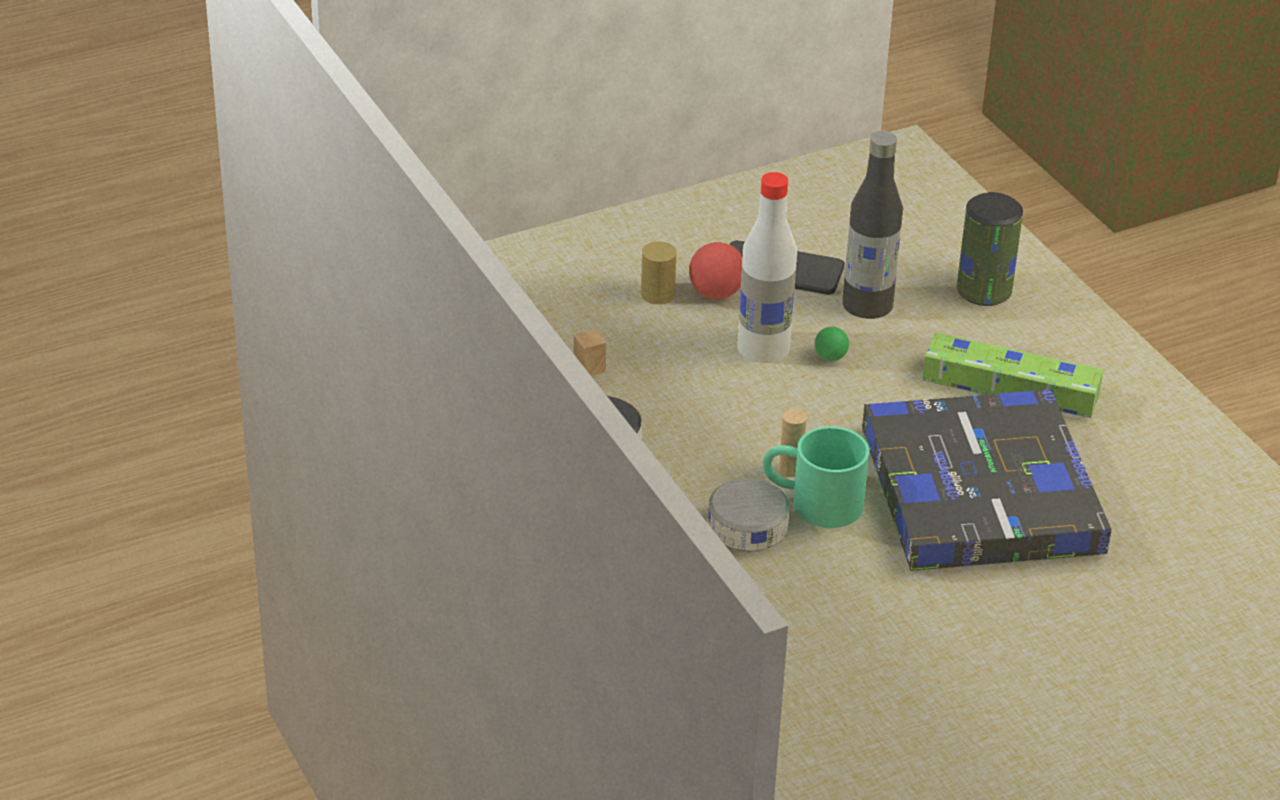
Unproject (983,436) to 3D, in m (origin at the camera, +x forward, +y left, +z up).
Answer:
(2.913, -0.372, -0.040)

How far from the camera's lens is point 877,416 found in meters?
2.94

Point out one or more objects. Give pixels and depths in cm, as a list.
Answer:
- ball [716, 270]: 311.1 cm
- can [748, 514]: 280.4 cm

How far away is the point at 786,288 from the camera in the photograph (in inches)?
118.35

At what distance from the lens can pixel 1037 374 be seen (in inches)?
118.12

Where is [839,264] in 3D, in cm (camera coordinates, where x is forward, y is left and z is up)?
(320.2, -23.7, 16.1)

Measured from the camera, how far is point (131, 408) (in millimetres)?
4030

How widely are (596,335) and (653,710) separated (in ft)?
2.84

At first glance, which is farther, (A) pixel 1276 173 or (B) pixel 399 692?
(A) pixel 1276 173

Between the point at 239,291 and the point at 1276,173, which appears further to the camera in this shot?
the point at 1276,173

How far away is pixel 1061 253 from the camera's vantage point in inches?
173.33

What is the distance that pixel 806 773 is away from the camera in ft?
8.42

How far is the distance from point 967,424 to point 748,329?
281 mm

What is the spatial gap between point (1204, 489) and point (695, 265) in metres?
0.64

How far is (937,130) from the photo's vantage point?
4682mm

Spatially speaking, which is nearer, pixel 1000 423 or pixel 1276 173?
pixel 1000 423

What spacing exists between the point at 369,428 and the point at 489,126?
63.1cm

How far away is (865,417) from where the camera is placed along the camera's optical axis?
2.95 metres
